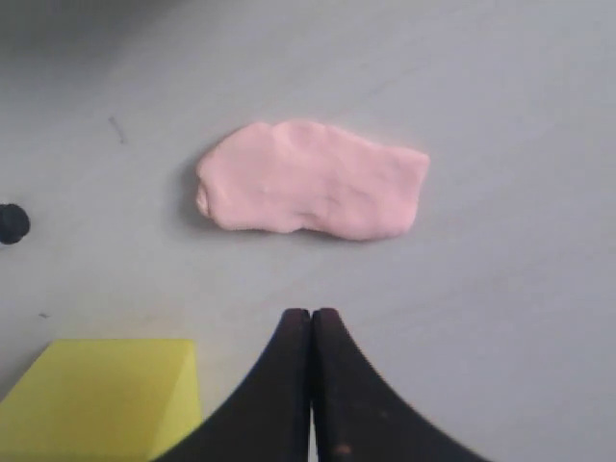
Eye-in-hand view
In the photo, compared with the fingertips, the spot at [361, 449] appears lower.
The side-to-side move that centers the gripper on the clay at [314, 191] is 0.2 centimetres to the right.
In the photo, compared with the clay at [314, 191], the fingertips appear lower.
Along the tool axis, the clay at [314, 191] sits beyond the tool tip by 6.3 centimetres.
